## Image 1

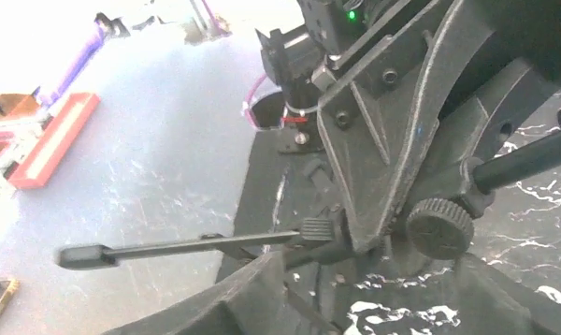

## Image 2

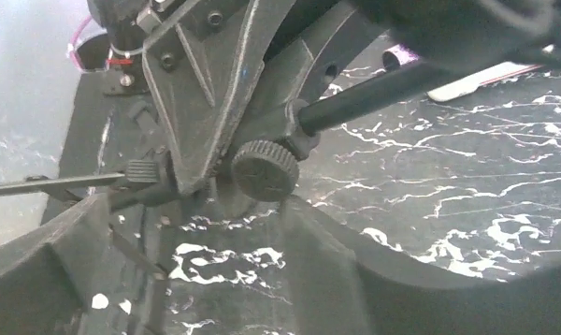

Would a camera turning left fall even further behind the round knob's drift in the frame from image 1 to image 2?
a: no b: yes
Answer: a
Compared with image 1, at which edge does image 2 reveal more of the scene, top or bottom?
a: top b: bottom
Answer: b
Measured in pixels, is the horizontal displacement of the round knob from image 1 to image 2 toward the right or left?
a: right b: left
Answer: b
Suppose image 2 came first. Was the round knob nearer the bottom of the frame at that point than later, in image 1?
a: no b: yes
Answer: a
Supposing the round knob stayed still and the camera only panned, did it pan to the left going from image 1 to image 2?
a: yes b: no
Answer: b
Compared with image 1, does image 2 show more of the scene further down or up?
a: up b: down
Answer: b
